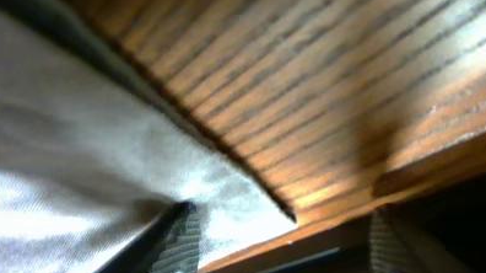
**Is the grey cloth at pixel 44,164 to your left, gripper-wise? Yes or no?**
yes

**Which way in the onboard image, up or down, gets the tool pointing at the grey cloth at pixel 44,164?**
Move up in the image.

